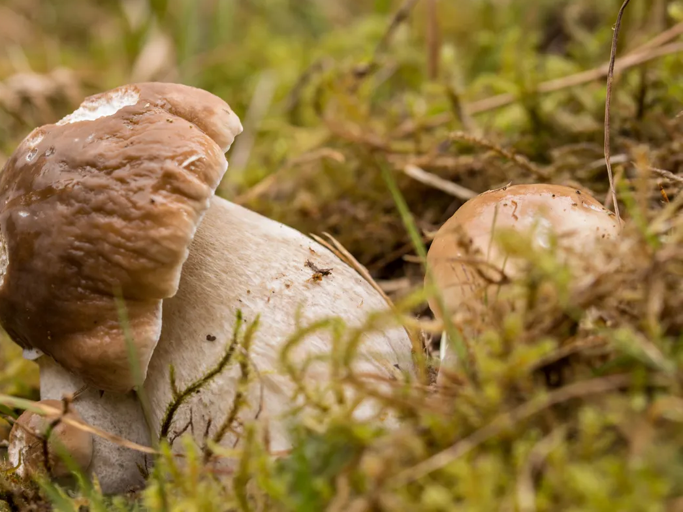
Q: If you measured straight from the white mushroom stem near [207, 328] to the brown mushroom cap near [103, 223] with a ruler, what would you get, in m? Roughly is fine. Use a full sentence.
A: From the white mushroom stem near [207, 328] to the brown mushroom cap near [103, 223] it is 0.05m.
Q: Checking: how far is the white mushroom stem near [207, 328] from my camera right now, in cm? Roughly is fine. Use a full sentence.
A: The white mushroom stem near [207, 328] is at a depth of 24cm.
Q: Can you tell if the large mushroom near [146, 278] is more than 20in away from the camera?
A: no
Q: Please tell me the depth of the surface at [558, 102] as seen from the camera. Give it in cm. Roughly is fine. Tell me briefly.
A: The surface at [558, 102] sits 34cm from the camera.
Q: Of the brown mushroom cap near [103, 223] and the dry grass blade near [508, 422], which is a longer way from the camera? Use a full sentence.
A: Comparing how far the brown mushroom cap near [103, 223] and the dry grass blade near [508, 422] are from the camera, the farther is the brown mushroom cap.
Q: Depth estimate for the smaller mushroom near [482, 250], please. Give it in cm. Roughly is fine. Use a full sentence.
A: Seen from the camera, the smaller mushroom near [482, 250] lies at a depth of 21cm.
